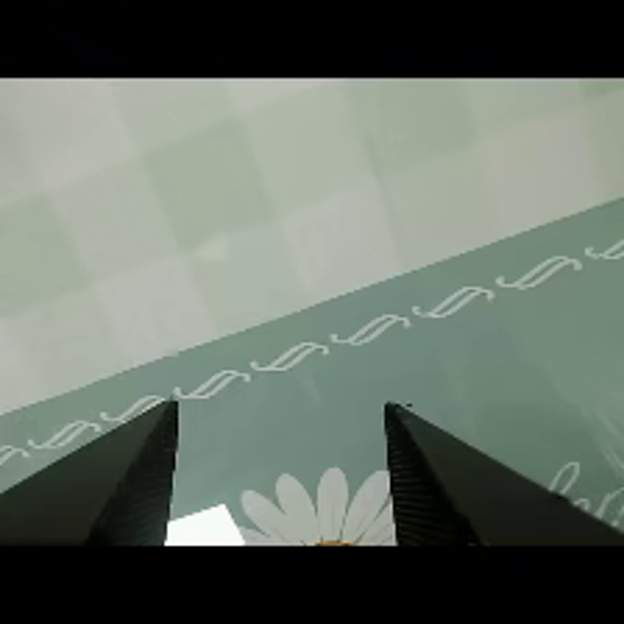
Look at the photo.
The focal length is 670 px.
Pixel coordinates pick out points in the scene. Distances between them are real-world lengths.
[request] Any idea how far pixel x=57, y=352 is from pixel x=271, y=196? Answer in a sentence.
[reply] Taking depth into account, pixel x=57, y=352 and pixel x=271, y=196 are 109 mm apart.
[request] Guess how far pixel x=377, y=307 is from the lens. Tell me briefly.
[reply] Pixel x=377, y=307 sits 270 mm from the camera.
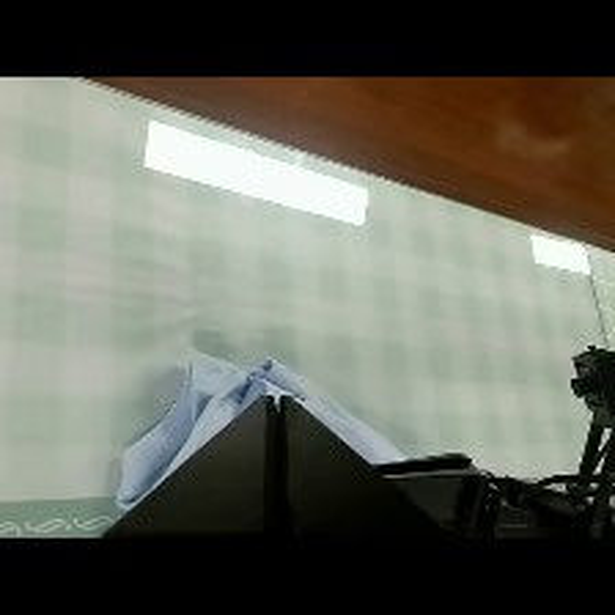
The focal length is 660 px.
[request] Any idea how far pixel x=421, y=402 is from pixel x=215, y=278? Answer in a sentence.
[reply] Taking depth into account, pixel x=421, y=402 and pixel x=215, y=278 are 279 mm apart.
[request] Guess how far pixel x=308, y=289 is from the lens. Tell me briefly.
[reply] Pixel x=308, y=289 sits 685 mm from the camera.
